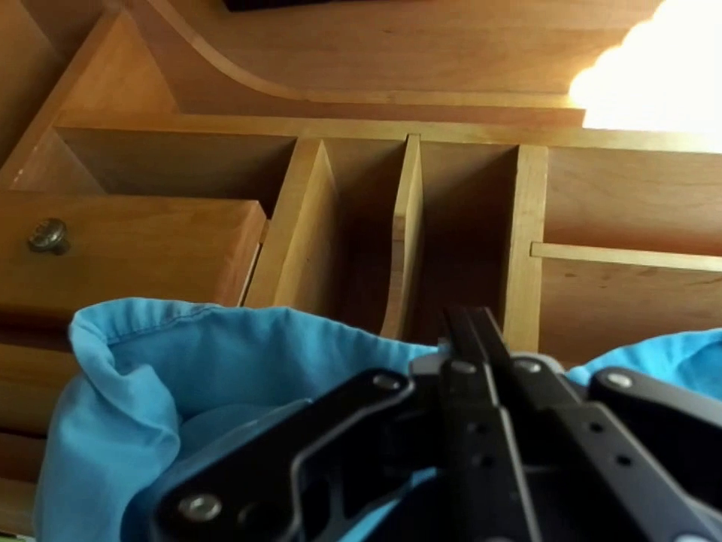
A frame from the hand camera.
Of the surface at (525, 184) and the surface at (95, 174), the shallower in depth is the surface at (525, 184).
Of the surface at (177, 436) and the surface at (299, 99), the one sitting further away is the surface at (299, 99).
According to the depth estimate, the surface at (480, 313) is 16 cm from the camera.
